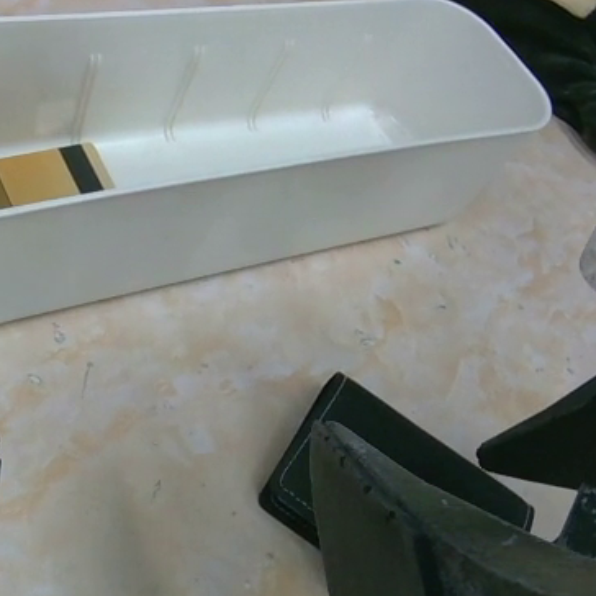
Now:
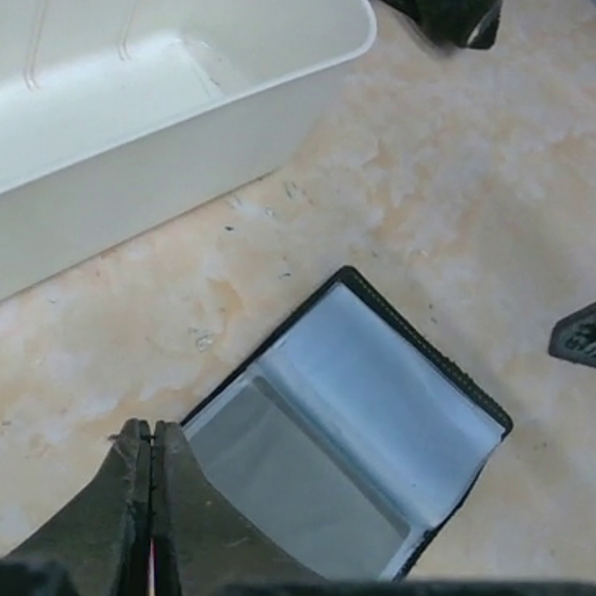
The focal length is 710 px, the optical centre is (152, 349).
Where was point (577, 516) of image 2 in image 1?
out of view
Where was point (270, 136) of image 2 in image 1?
[447, 187]
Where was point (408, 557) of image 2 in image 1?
hidden
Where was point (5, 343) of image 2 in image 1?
[210, 308]
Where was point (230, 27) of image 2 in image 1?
[417, 106]
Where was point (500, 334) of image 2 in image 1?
out of view
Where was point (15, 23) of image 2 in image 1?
[255, 74]
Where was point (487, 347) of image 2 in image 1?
out of view
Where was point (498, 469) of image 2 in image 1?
out of view
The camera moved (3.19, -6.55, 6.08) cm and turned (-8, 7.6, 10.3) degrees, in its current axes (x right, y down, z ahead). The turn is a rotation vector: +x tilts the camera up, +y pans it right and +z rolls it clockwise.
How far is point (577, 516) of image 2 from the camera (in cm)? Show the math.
Same point in image 1: out of view, so can't triangulate
Estimated depth ≈ 31.6 cm
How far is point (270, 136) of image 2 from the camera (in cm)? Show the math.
Same point in image 1: (447, 187)
Lens distortion: small
Without the rotation = (447, 187) rotated by (8, -7.6, -10.3) degrees = (311, 45)
Shift in y = 45 − 136 = -91 px
Pixels from centre = 45 − 349 = -304 px
Depth = (focal length × move down − pixels from centre × move ahead) ÷ shift = (710 × (-6.55) − (-304) × 6.08) ÷ (-91) = (-4650.5 − (-1848.32)) ÷ (-91) = -2802.18 ÷ (-91) = 30.8 cm
